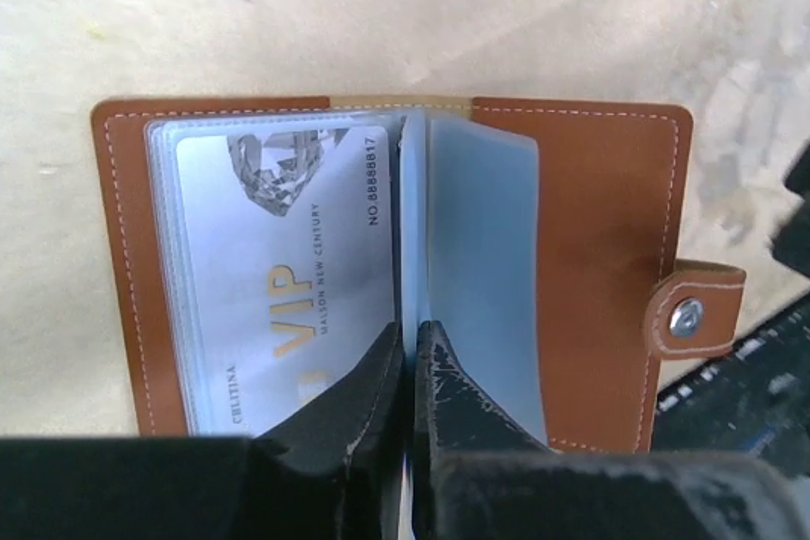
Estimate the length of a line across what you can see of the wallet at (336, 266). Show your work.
Physical size ≈ 15.6 cm
Edge pixels: (113, 258), (742, 283)
Apparent size = √((742 − 113)² + (283 − 258)²) = 629 px
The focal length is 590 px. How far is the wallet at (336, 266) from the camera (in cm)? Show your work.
Distance = focal length × physical size ÷ apparent size = 590 × 15.6 ÷ 629 = 14.6 cm
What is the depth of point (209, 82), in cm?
14.9
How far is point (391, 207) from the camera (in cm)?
16.8
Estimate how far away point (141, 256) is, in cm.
15.1
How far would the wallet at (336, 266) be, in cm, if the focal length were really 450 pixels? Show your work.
Distance = focal length × physical size ÷ apparent size = 450 × 15.6 ÷ 629 = 11.2 cm
